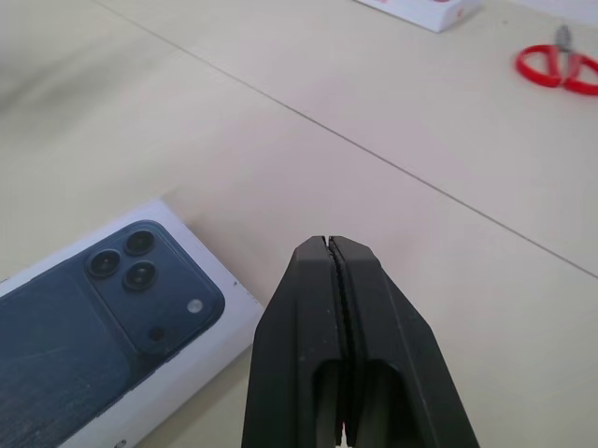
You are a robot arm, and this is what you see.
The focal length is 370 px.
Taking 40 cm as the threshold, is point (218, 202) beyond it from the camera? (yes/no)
No.
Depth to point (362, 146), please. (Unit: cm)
28.2 cm.
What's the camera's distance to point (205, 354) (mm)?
162 mm.
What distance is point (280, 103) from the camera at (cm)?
31.8 cm.
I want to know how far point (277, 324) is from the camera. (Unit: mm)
65 mm.
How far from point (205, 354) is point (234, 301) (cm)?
2.7 cm.
